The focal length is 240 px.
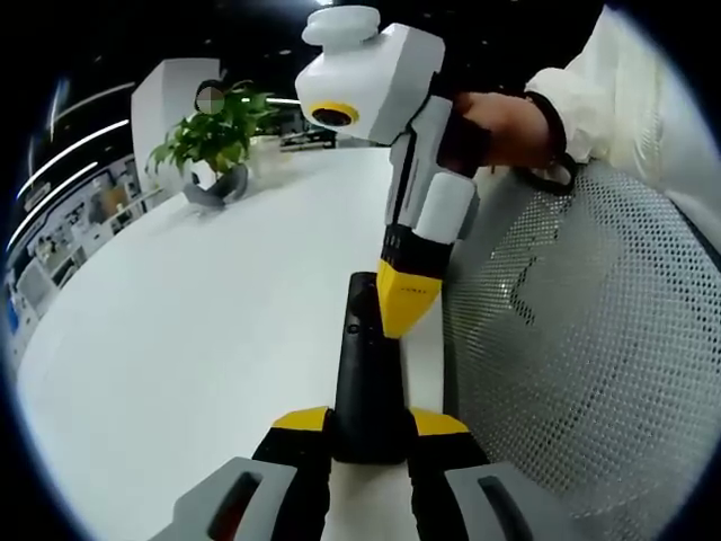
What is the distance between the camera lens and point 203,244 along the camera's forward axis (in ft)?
0.99

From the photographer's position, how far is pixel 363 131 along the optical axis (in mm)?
120

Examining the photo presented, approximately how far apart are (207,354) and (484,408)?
205mm

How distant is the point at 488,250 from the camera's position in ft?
0.62

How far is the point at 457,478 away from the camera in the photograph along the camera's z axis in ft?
0.16

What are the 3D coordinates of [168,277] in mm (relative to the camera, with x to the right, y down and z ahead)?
(-278, -16, 234)

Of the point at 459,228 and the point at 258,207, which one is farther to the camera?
the point at 258,207

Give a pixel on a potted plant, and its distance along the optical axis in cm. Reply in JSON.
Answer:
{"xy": [214, 141], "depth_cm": 40.1}

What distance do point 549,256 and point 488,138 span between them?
0.09 meters

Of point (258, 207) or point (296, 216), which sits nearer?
point (296, 216)

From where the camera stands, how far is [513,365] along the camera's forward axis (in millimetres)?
128

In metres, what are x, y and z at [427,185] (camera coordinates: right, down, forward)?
(0.023, -0.043, 0.091)

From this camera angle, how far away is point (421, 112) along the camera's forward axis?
0.302 feet

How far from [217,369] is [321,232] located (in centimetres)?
21.5

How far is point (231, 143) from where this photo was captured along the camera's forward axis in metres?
0.42

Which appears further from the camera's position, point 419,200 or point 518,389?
point 518,389

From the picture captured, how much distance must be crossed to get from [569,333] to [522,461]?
0.08 metres

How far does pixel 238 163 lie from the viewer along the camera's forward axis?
46.1 centimetres

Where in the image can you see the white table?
[169, 361]

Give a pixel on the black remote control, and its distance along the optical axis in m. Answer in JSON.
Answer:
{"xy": [366, 372], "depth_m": 0.121}
